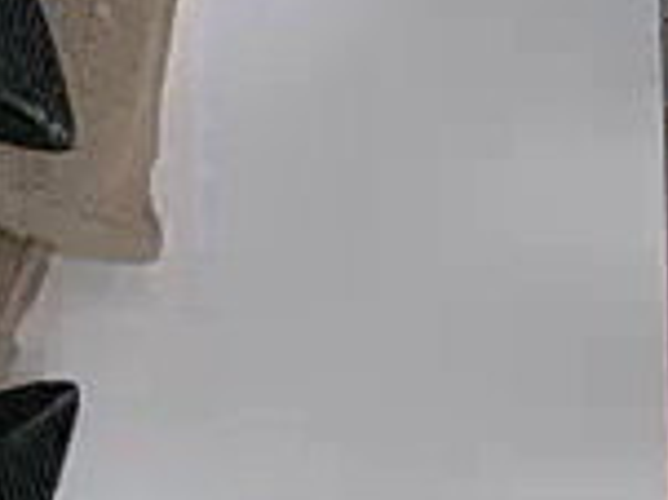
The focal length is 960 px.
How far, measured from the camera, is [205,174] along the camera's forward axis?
0.278 metres

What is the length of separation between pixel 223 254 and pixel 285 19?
0.084m

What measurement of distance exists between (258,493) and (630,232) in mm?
310

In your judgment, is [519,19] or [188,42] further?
[519,19]

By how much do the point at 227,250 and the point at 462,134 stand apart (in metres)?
0.145

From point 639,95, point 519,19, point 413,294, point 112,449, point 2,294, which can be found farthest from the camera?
point 639,95

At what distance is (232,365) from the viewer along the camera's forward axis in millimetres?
278

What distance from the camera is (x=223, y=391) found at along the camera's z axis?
0.274 meters

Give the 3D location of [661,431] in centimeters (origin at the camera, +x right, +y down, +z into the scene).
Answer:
(18.2, 10.1, 51.9)

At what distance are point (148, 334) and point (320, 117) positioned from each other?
0.339 ft

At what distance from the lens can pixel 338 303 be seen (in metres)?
0.318

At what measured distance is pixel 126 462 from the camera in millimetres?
245

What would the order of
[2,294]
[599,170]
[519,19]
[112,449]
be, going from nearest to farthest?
[2,294]
[112,449]
[519,19]
[599,170]

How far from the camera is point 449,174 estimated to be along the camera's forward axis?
0.379 meters

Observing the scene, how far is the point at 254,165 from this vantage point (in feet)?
0.963

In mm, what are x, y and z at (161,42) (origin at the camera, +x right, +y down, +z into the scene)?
(-45, -55, 258)

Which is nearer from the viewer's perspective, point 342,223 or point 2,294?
point 2,294

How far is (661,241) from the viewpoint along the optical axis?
1.801ft

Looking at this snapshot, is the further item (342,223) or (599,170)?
(599,170)

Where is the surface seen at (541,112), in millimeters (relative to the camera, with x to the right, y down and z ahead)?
(98, -65, 448)

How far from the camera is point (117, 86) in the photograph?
24.3cm

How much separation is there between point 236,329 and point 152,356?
0.032 metres

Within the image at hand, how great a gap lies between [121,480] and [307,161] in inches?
4.71
